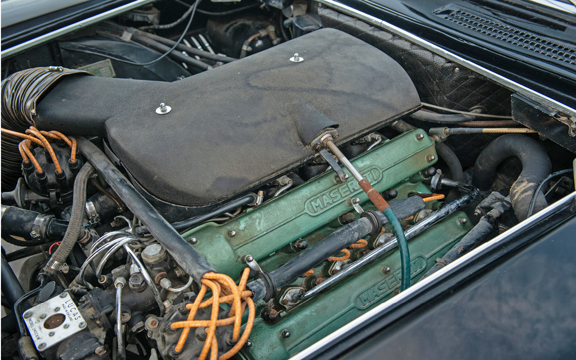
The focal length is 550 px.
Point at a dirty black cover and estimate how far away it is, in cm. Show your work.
Pixel: (236, 115)
Edge pixels: (40, 126), (412, 86)
Apparent size = √((412 − 40)² + (126 − 86)²) = 374 px
Real size ≈ 78.7 cm
Distance = focal length × real size / apparent size = 550 × 78.7 / 374 = 115.7 cm
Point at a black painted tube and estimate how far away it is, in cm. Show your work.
Pixel: (340, 241)
Edge pixels: (272, 278), (421, 198)
Apparent size = √((421 − 272)² + (278 − 198)²) = 169 px
Real size ≈ 33.2 cm
Distance = focal length × real size / apparent size = 550 × 33.2 / 169 = 108.0 cm
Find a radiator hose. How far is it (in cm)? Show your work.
Pixel: (527, 175)
Edge pixels: (493, 140), (545, 206)
Apparent size = √((545 − 493)² + (206 − 140)²) = 84 px
Real size ≈ 18.2 cm
Distance = focal length × real size / apparent size = 550 × 18.2 / 84 = 119.2 cm
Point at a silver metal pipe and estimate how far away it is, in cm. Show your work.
Pixel: (393, 243)
Edge pixels: (298, 298), (478, 191)
Apparent size = √((478 − 298)² + (298 − 191)²) = 209 px
Real size ≈ 43.9 cm
Distance = focal length × real size / apparent size = 550 × 43.9 / 209 = 115.5 cm
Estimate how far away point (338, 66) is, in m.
1.27
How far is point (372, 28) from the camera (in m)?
1.41
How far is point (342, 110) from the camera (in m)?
1.18
